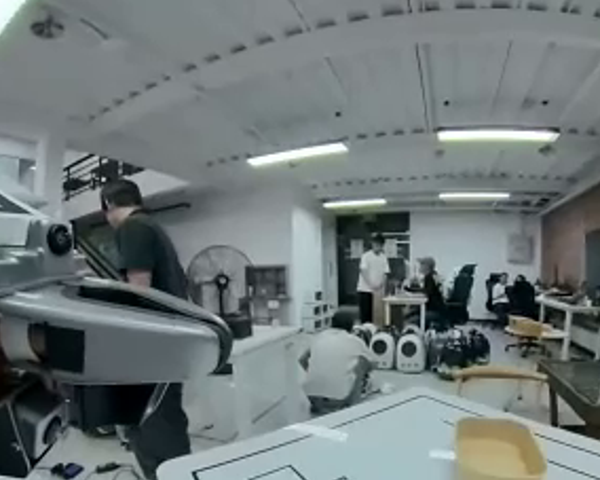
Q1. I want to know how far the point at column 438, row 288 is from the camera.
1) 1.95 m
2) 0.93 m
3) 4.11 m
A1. 3

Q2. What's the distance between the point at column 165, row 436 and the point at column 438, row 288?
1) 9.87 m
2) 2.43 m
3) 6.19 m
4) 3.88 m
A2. 4

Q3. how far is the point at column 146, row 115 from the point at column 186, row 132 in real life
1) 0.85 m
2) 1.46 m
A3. 1

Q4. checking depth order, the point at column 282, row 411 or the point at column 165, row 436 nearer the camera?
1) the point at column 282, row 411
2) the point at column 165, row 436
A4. 2

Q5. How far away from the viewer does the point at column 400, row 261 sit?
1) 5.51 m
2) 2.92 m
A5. 1

